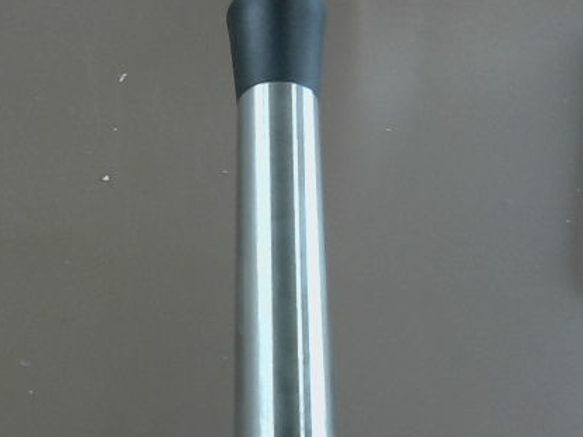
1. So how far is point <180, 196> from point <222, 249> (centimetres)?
About 4.7 centimetres.
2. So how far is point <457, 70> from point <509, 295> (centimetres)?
About 16.8 centimetres.
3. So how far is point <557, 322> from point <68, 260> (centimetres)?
About 34.7 centimetres.
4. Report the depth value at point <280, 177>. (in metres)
About 0.153 metres.
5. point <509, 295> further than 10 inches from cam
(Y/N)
Y.
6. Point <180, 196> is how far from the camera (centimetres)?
About 44.5 centimetres.
